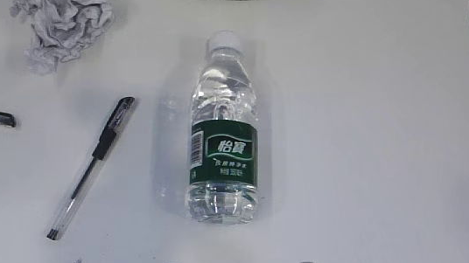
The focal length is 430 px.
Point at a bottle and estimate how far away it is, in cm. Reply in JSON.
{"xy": [223, 170], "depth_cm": 35.3}
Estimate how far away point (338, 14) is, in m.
0.47
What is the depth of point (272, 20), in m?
0.46
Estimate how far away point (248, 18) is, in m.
0.46
